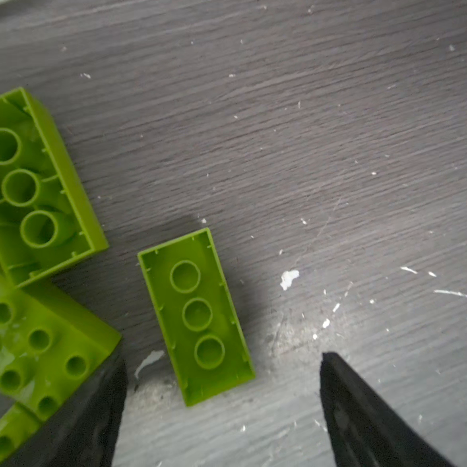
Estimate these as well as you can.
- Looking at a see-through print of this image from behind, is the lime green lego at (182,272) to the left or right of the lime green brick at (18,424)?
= left
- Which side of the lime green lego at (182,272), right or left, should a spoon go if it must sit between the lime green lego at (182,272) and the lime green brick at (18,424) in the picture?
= left
